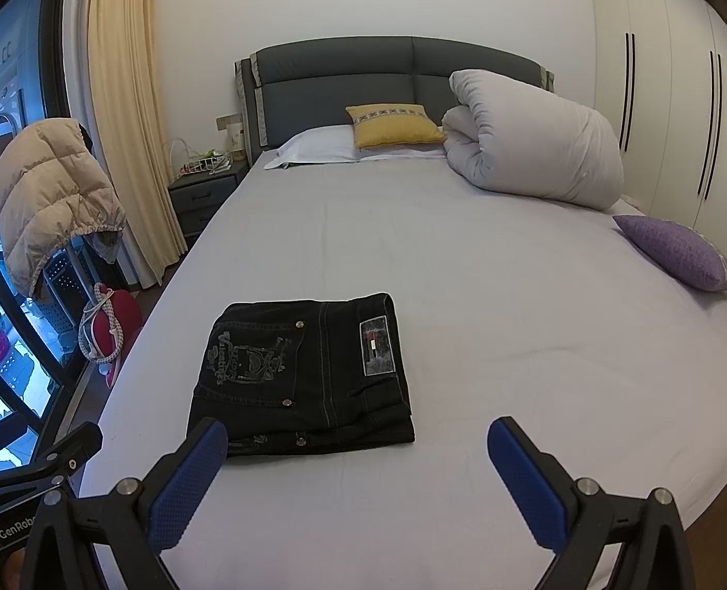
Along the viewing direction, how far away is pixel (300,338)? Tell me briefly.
From the viewpoint of this photo, pixel (300,338) is 38.6 cm away.
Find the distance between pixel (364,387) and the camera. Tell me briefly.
The distance from the camera to pixel (364,387) is 32.4 cm.
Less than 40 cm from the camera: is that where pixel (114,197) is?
Nope.
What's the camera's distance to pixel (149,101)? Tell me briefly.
The depth of pixel (149,101) is 129.6 cm.
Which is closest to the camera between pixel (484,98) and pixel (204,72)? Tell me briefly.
From the camera's viewpoint, the closer of pixel (484,98) and pixel (204,72) is pixel (484,98).
